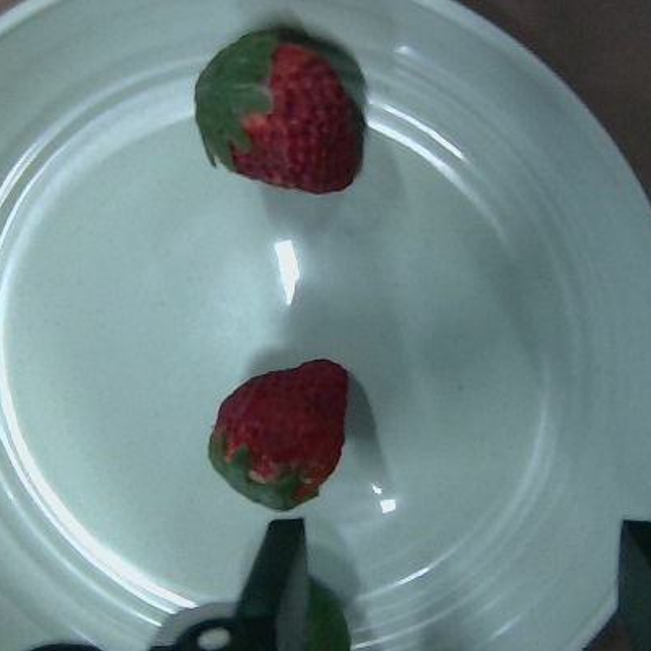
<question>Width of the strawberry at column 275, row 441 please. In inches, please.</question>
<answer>1.2 inches.</answer>
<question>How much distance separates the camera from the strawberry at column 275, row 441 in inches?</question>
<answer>6.9 inches.</answer>
